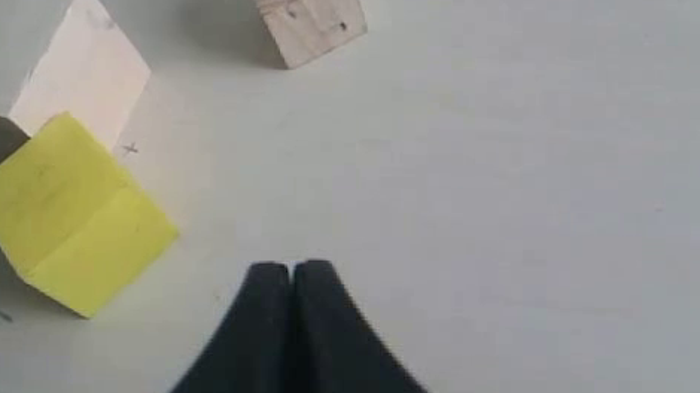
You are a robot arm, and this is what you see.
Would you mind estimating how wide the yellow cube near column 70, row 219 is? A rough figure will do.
Approx. 0.08 metres
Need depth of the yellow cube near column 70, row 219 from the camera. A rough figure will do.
Approx. 0.32 metres
